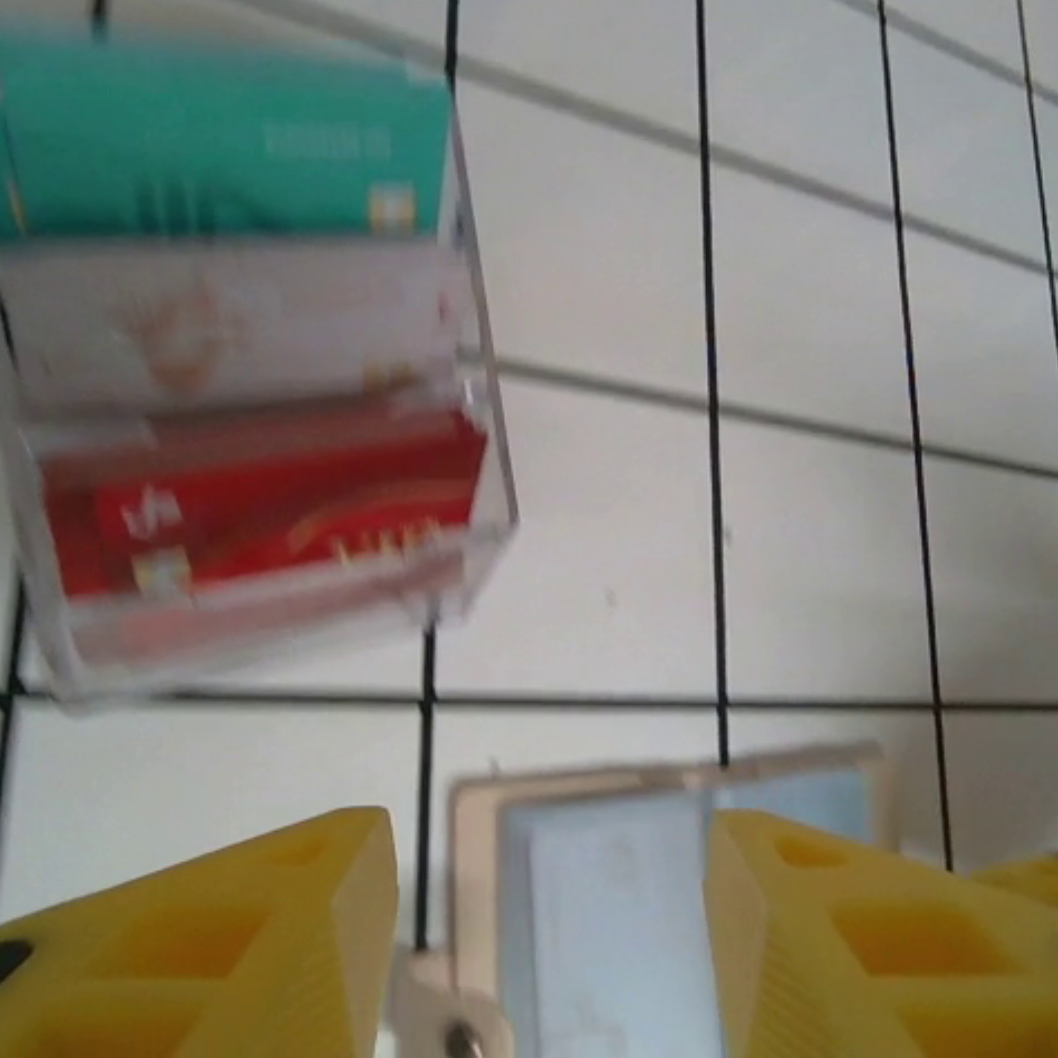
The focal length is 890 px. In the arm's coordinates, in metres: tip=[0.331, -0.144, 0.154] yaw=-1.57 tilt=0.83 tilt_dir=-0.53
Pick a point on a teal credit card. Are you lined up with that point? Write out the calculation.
Teal credit card: pixel (197, 141)
Spot straight below the gripper: (267, 781)
Offset right in the image ≈ -0.036 m
Offset up in the image ≈ 0.127 m
Image right, in the arm's axes = (cos(yaw), sin(yaw)) = (cos(-1.57), sin(-1.57)) = (0.001, -1.000)
Image up, in the arm's axes = (-sin(yaw), cos(yaw)) = (1.000, 0.001)
Move = offset right × image right + offset up × image up = -0.036 × (0.001, -1.000) + 0.127 × (1.000, 0.001) = (0.127, 0.036) m
Target = tip + move = (0.331, -0.144) + (0.127, 0.036) = (0.458, -0.108) m
Length of the move = √(0.127² + 0.036²) = 0.132 m
Lined up (within 0.02 m)? 0.132 ≥ 0.02, so no
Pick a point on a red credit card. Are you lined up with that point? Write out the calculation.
Red credit card: pixel (273, 512)
Spot straight below the gripper: (267, 781)
Offset right in the image ≈ -0.012 m
Offset up in the image ≈ 0.057 m
Image right, in the arm's axes = (cos(yaw), sin(yaw)) = (cos(-1.57), sin(-1.57)) = (0.001, -1.000)
Image up, in the arm's axes = (-sin(yaw), cos(yaw)) = (1.000, 0.001)
Move = offset right × image right + offset up × image up = -0.012 × (0.001, -1.000) + 0.057 × (1.000, 0.001) = (0.057, 0.012) m
Target = tip + move = (0.331, -0.144) + (0.057, 0.012) = (0.388, -0.132) m
Length of the move = √(0.057² + 0.012²) = 0.058 m
Lined up (within 0.02 m)? 0.058 ≥ 0.02, so no
